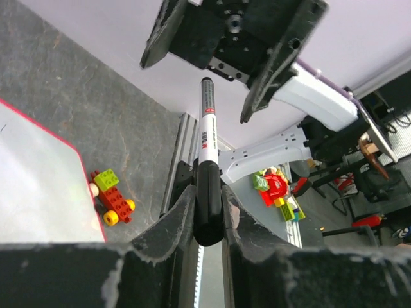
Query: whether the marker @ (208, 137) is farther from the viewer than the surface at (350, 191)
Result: No.
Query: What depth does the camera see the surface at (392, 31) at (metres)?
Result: Around 0.677 metres.
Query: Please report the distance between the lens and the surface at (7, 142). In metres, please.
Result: Around 0.321 metres.
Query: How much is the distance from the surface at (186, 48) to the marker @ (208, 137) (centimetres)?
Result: Around 14.4 centimetres.
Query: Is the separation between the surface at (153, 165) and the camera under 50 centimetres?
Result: No.
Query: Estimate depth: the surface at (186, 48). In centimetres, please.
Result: Around 26.5 centimetres.
